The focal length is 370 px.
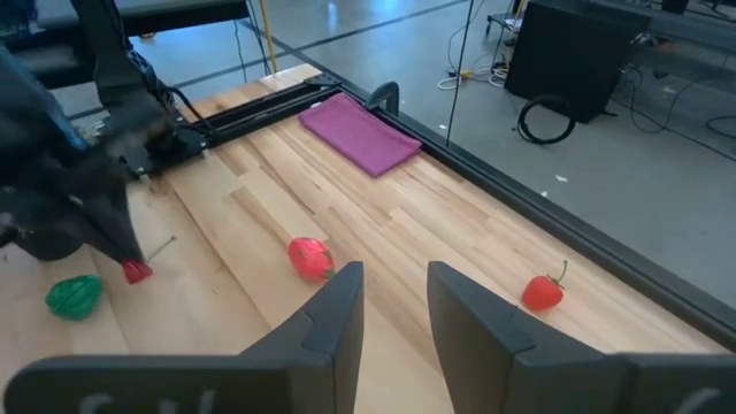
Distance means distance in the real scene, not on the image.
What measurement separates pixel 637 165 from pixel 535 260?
78.50 inches

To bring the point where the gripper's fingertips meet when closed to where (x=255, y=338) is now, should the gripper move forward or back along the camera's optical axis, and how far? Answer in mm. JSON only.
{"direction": "forward", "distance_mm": 319}

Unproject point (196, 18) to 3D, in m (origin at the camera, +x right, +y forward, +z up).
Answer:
(-0.391, 0.853, 0.438)

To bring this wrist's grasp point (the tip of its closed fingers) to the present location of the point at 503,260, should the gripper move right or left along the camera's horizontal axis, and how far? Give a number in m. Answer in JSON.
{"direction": "right", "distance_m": 0.179}

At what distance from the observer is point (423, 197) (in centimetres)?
59.8

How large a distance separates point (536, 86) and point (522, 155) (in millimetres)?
650

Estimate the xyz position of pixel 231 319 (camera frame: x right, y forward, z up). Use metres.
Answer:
(-0.160, 0.445, -0.132)

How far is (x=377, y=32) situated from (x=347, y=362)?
11.699ft

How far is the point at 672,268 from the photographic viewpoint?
5.095ft

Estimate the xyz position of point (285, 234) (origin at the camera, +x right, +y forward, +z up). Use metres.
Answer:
(-0.115, 0.538, -0.037)

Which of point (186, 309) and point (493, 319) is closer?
point (493, 319)

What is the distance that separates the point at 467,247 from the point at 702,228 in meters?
1.849

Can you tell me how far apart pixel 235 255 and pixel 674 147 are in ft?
8.498

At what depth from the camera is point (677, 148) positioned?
83.81 inches

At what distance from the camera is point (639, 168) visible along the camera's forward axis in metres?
2.003

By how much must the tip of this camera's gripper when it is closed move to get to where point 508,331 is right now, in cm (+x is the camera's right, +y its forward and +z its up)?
(1.5, -4.4, -0.3)

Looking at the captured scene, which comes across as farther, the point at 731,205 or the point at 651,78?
the point at 651,78

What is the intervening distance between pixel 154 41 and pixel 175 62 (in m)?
0.491

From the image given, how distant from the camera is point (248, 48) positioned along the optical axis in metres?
2.921

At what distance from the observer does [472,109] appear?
240.3 centimetres

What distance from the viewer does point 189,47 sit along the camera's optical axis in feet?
9.684

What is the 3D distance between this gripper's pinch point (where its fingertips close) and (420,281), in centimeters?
39.0

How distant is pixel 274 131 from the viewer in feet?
2.360

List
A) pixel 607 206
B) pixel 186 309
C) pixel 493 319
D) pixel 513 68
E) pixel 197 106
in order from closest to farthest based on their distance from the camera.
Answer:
1. pixel 493 319
2. pixel 186 309
3. pixel 197 106
4. pixel 607 206
5. pixel 513 68

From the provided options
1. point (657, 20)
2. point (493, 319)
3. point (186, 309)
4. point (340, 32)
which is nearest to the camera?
point (493, 319)

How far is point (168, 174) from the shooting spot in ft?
2.058

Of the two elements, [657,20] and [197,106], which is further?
[657,20]
